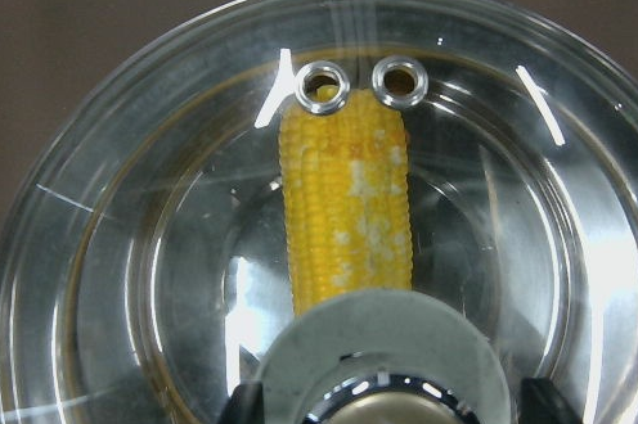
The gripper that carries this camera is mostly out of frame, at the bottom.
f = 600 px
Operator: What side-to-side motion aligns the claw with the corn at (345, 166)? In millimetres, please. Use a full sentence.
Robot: The off-center distance of the corn at (345, 166) from the gripper centerline is 12 mm left.
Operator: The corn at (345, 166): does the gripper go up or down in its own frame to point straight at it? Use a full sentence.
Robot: To aim directly at the corn at (345, 166), the end effector must shift, in its own frame, up.
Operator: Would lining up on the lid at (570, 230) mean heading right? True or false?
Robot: True
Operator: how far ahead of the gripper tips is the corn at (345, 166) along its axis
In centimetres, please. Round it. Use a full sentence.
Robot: Only counting the approach direction, the corn at (345, 166) is forward of the fingertip plane by 7 cm.
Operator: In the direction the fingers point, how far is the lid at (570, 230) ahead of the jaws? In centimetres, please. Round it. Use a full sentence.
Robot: Depth-wise, along the approach, the lid at (570, 230) lies in front of the fingers by 9 cm.
